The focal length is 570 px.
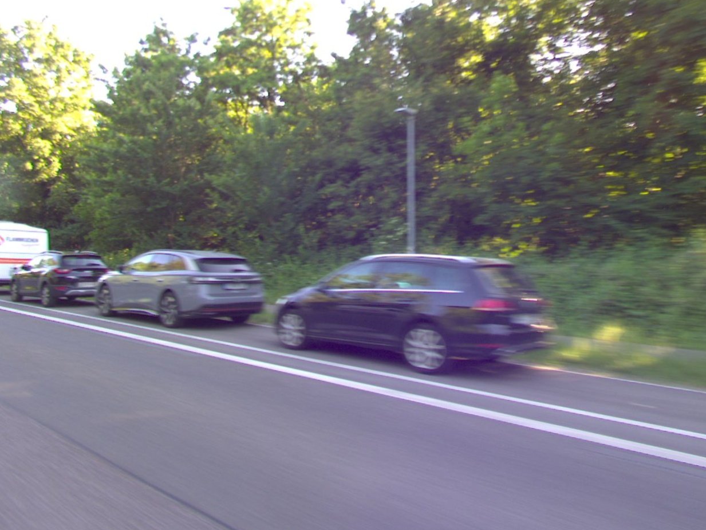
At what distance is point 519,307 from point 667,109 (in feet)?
38.9

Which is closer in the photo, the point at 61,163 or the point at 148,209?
the point at 148,209

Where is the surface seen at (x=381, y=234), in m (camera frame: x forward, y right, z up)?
(18.98, 0.95, 1.02)

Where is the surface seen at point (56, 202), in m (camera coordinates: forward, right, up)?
(41.86, -21.03, 4.37)

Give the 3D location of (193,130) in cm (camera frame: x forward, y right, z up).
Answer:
(2686, -740, 610)

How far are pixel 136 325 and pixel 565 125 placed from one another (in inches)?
558

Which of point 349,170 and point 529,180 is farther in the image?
point 349,170

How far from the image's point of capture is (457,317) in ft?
22.7

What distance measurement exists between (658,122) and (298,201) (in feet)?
46.4

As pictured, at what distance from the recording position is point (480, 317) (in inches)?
262

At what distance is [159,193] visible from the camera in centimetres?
2582

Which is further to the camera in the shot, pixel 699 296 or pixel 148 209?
pixel 148 209

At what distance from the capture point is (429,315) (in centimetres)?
707

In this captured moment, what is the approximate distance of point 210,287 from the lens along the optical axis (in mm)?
11164

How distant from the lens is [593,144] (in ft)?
59.7

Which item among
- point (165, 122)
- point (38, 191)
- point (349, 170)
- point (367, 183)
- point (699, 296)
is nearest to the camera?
point (699, 296)

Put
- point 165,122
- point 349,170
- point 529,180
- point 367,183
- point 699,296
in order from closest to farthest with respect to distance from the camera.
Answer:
1. point 699,296
2. point 529,180
3. point 367,183
4. point 349,170
5. point 165,122

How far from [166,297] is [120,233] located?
80.6ft

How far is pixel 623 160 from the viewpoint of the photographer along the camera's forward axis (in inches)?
687

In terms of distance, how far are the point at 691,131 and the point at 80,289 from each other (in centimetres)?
1736

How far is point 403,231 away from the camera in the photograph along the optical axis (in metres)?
18.8

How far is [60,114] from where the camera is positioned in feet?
139

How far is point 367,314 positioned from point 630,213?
11388mm
